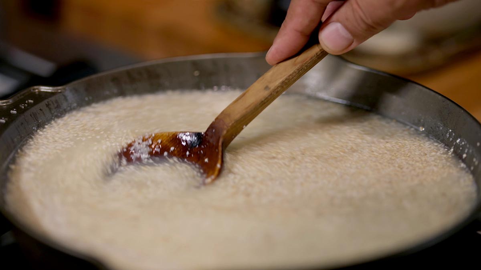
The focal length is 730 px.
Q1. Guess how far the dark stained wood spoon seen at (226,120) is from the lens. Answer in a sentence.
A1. It's 0.450m away.

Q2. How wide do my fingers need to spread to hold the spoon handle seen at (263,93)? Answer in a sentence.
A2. It's about 0.016m across.

